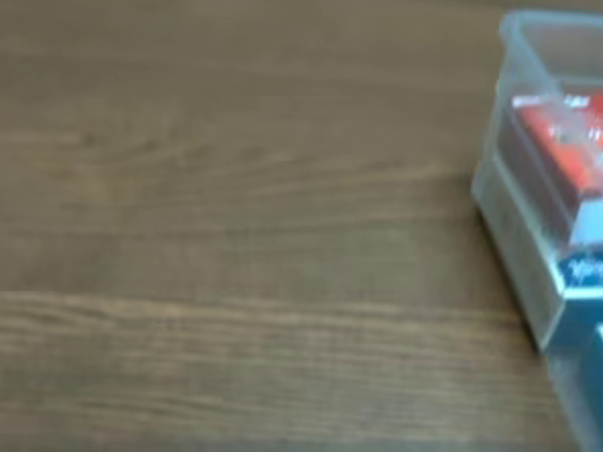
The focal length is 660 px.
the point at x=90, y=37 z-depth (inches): 18
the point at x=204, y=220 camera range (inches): 13
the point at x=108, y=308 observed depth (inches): 12
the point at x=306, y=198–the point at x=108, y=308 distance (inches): 5
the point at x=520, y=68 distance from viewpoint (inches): 12
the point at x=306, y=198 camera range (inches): 14
